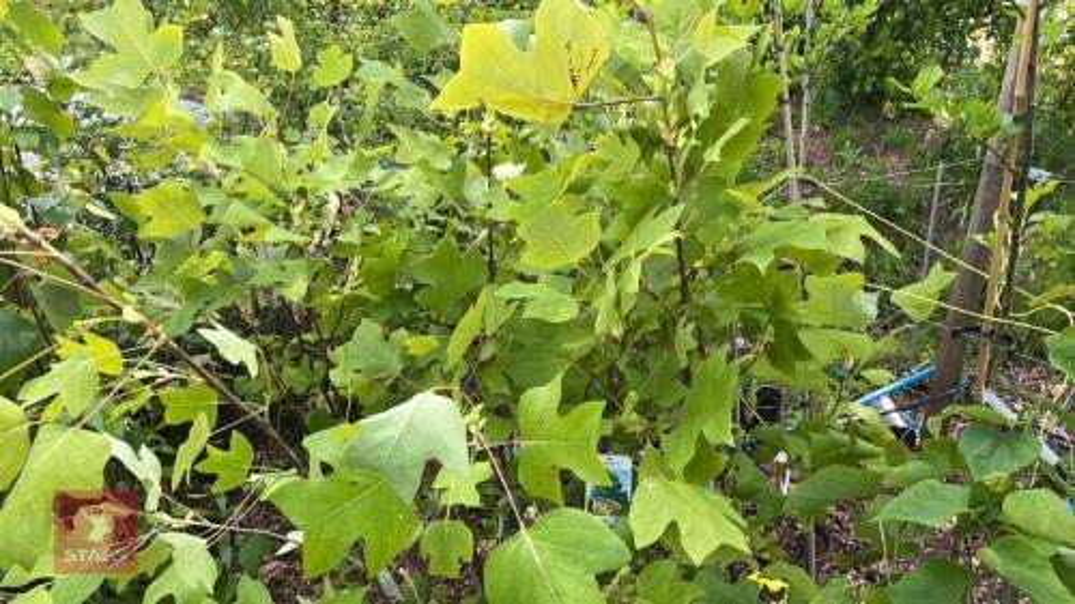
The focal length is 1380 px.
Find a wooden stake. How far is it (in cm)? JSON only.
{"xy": [975, 250], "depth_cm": 392.6}
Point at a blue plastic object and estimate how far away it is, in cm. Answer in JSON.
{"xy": [899, 385], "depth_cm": 415.7}
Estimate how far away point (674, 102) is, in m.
2.017
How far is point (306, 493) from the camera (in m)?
1.856
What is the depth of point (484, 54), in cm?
182.3
